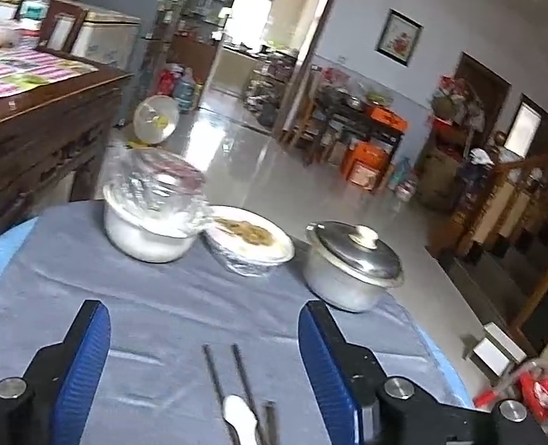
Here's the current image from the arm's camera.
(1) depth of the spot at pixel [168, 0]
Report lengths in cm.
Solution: 285cm
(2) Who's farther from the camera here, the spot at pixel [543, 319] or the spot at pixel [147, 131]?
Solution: the spot at pixel [147, 131]
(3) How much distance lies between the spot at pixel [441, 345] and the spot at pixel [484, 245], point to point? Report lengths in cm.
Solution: 159cm
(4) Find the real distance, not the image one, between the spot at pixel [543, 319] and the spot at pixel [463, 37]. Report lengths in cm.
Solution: 393cm
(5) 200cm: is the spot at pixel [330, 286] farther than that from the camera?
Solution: no
